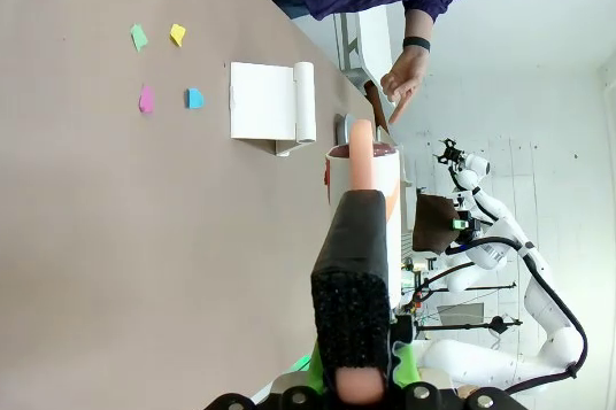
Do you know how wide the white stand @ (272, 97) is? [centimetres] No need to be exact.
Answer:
The span of the white stand @ (272, 97) from edge to edge is 11 cm.
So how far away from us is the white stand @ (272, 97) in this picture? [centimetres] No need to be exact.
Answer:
In camera coordinates, the white stand @ (272, 97) has a depth of 53 cm.
